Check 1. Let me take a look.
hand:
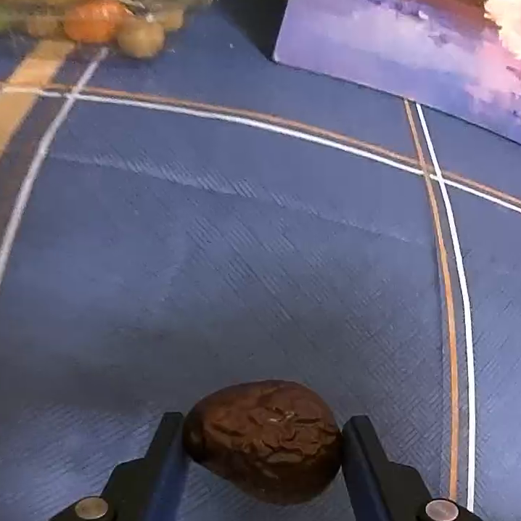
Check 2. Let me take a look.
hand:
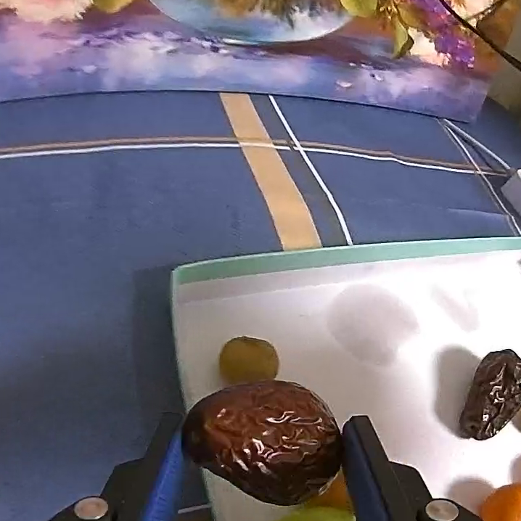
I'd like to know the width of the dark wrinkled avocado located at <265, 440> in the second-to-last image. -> 3.9 centimeters wide.
